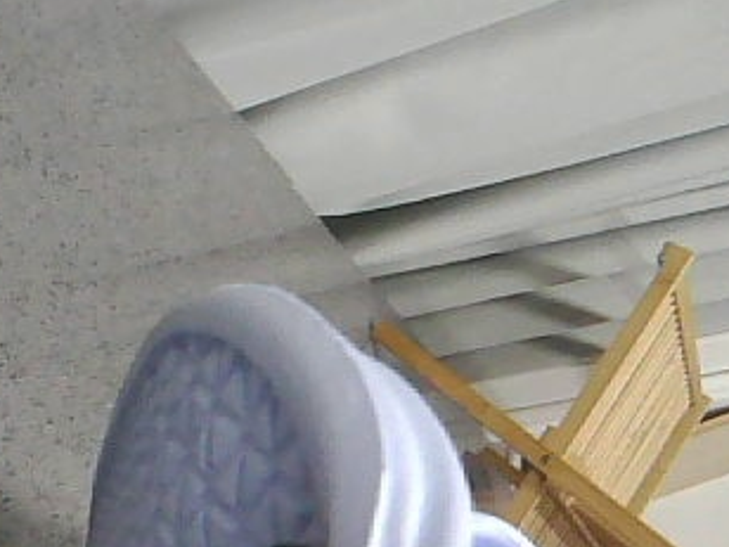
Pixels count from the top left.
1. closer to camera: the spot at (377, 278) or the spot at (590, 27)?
The spot at (590, 27) is in front.
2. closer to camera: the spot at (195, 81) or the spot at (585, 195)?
The spot at (195, 81) is in front.
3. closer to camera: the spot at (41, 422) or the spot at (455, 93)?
The spot at (41, 422) is in front.
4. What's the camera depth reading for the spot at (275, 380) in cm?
Maybe 12.4 cm.
